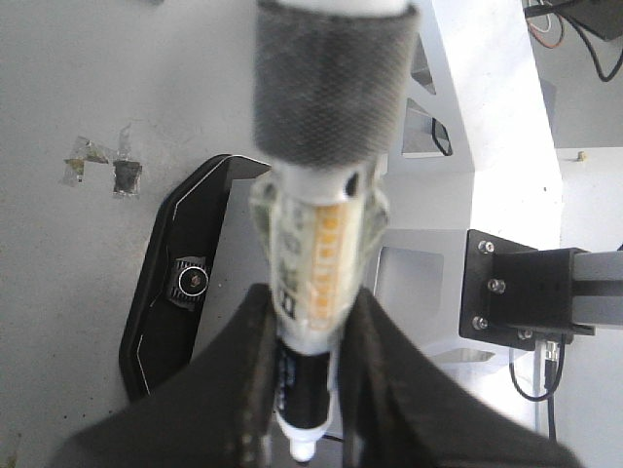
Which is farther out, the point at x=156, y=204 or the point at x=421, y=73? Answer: point at x=156, y=204
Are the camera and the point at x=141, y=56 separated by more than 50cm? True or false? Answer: True.
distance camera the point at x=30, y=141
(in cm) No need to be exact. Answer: 87
